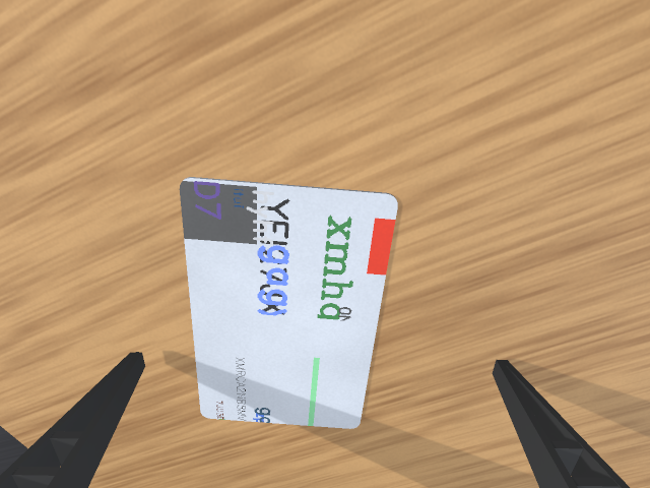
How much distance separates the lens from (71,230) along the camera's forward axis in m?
0.109

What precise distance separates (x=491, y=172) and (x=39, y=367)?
147 mm

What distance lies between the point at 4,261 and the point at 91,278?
2.4cm

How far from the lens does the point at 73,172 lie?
0.334 feet

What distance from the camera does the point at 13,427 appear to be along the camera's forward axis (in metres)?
0.148

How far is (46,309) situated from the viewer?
12.2 cm

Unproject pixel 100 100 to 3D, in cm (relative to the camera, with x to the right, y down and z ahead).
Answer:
(-5.1, -3.2, 9.4)

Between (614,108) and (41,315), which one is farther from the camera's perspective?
(41,315)

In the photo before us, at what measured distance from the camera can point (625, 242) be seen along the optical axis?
107 mm

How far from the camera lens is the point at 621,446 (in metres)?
0.145

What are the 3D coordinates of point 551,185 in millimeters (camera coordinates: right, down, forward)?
(55, -14, 100)

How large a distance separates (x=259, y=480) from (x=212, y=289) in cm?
8.9

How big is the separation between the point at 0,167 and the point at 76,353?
2.36 inches

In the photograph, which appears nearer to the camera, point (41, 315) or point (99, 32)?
point (99, 32)

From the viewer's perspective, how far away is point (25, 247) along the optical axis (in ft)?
0.368

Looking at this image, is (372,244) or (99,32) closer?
(99,32)

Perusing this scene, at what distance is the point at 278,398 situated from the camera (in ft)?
0.447
